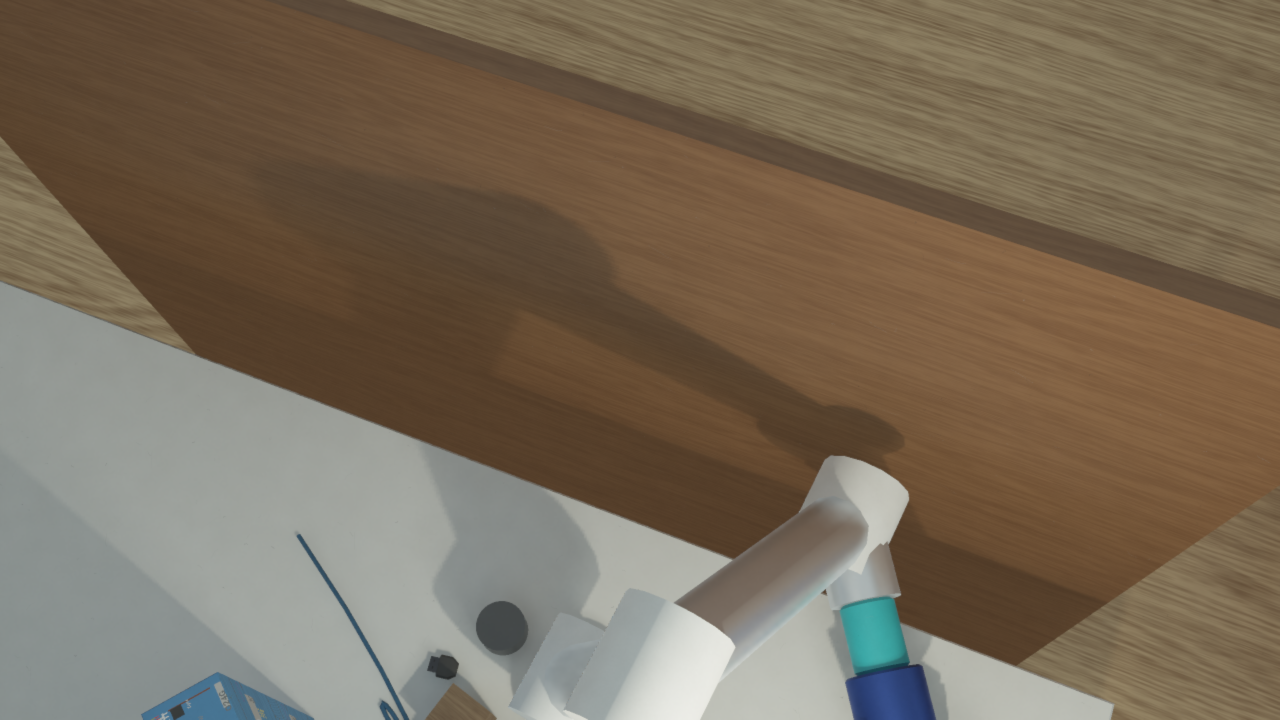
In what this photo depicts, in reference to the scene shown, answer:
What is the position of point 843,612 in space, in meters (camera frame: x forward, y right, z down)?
(1.093, 0.172, 0.214)

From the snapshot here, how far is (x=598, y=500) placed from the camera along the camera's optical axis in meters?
1.825

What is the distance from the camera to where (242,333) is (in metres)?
1.755

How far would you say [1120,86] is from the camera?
2.254 meters

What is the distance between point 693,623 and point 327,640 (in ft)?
1.757

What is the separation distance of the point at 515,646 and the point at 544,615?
4.5 cm

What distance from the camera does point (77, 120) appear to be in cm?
127.1

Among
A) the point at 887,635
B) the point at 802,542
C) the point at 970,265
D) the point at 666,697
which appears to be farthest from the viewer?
the point at 887,635

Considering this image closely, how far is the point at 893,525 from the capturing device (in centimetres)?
110.8

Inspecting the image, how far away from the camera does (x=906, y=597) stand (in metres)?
1.662

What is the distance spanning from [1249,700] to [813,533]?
1166 mm

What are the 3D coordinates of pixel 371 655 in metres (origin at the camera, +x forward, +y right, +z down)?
(1.209, -0.251, 0.277)

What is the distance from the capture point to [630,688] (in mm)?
794

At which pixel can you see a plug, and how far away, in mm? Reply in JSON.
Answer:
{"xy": [443, 666], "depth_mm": 1199}

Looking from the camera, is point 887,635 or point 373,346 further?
point 373,346

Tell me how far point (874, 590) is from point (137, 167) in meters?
0.848

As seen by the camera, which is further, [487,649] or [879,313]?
[487,649]

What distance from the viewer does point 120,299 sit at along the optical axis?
7.064 feet
